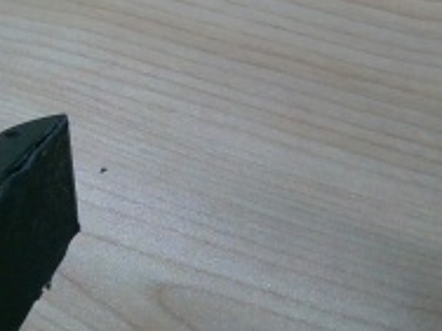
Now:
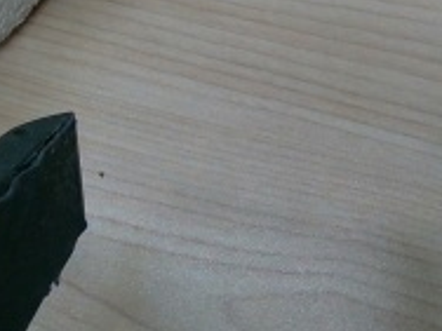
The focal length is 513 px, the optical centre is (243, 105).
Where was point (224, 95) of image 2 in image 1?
[375, 166]
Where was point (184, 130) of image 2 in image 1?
[337, 202]
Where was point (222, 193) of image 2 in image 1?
[380, 271]
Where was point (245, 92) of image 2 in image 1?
[396, 164]
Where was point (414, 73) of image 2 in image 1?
out of view
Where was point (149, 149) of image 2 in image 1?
[303, 219]
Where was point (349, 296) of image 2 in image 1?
out of view
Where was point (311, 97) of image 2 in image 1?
out of view
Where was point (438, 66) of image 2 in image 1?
out of view
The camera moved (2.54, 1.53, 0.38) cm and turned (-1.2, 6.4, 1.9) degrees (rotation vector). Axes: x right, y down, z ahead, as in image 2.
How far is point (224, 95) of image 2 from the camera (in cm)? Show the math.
In image 1: (375, 166)
Lens distortion: small
Without the rotation = (375, 166) rotated by (1.2, -6.4, -1.9) degrees = (317, 151)
Shift in x = 317 - 224 = 93 px
Pixels from centre = 317 - 243 = 74 px
Depth = (focal length · move right - pixels from centre · move ahead) / shift = (513 · 2.54 - 74 · 0.38) / 93 = (1303.02 - 28.12) / 93 = 1274.9 / 93 = 13.7 cm
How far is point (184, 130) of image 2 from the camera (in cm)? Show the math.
In image 1: (337, 202)
Lens distortion: small
Without the rotation = (337, 202) rotated by (1.2, -6.4, -1.9) degrees = (281, 187)
Shift in x = 281 - 184 = 97 px
Pixels from centre = 281 - 243 = 38 px
Depth = (focal length · move right - pixels from centre · move ahead) / shift = (513 · 2.54 - 38 · 0.38) / 97 = (1303.02 - 14.44) / 97 = 1288.58 / 97 = 13.3 cm
